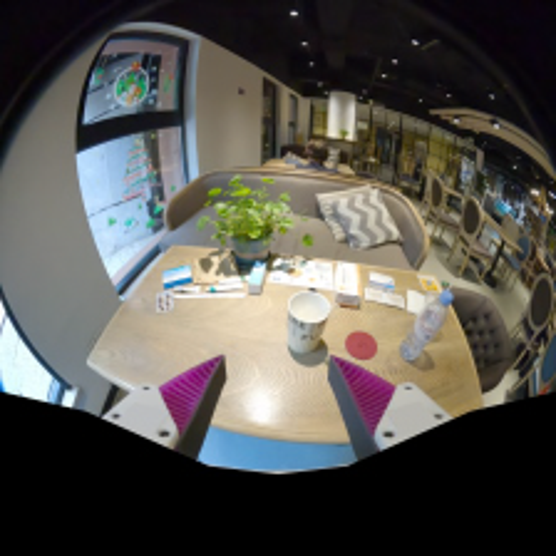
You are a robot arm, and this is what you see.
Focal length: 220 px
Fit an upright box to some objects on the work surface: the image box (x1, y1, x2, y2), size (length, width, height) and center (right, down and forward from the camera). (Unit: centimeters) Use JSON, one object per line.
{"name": "white cup", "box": [288, 290, 333, 352], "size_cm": [9.2, 9.1, 13.2], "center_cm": [6.8, 10.9, 48.7]}

